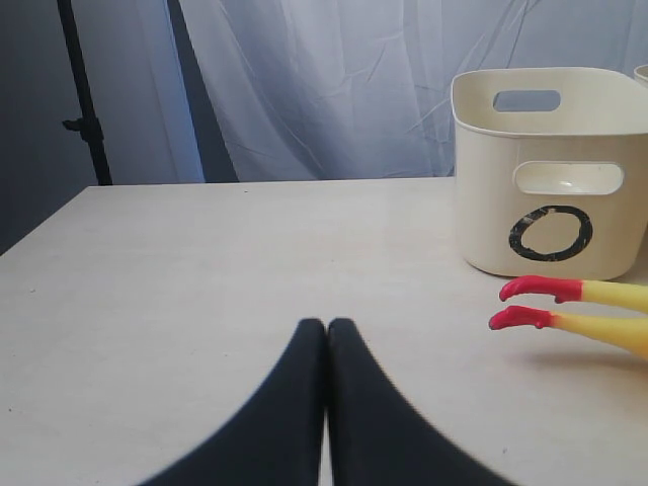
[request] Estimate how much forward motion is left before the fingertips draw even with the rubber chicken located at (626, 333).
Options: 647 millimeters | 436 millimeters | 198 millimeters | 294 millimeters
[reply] 198 millimeters
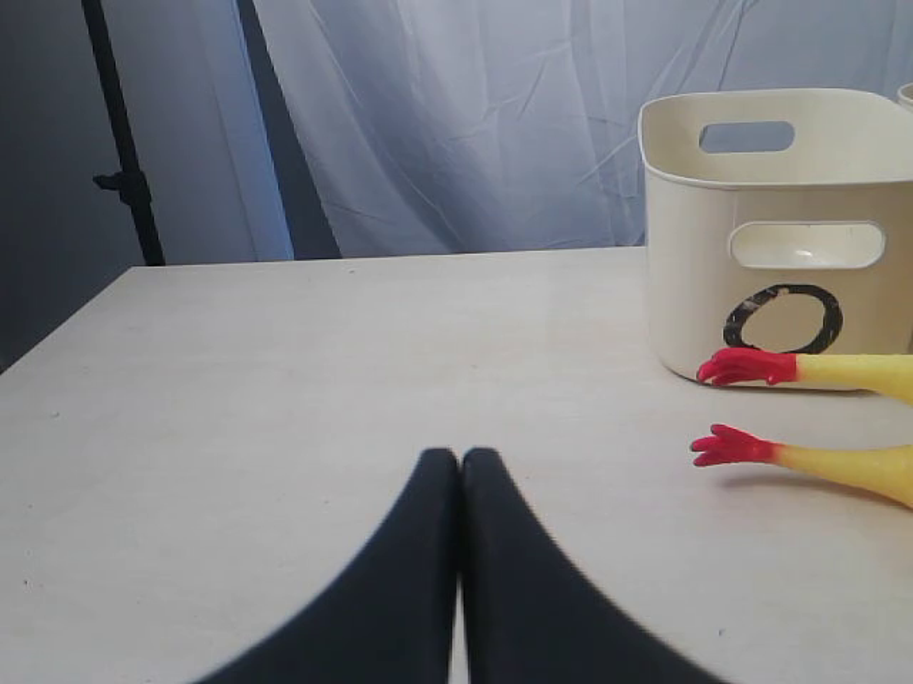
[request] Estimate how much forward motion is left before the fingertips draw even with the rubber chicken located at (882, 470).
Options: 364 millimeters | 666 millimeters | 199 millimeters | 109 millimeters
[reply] 199 millimeters
